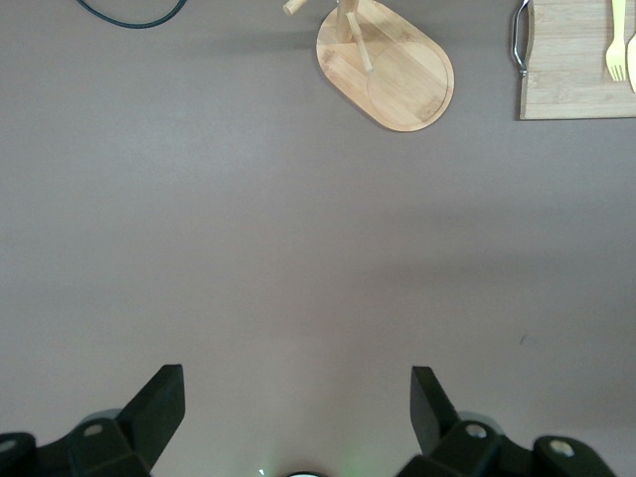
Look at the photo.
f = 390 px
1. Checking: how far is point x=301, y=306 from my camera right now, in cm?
~64.3 cm
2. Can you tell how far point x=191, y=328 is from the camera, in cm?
~65.2 cm
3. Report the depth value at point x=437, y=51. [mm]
~561 mm
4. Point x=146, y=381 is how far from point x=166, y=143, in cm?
~40.9 cm
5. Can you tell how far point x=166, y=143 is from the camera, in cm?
~59.8 cm
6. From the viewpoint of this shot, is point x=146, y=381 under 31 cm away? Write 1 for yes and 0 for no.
0
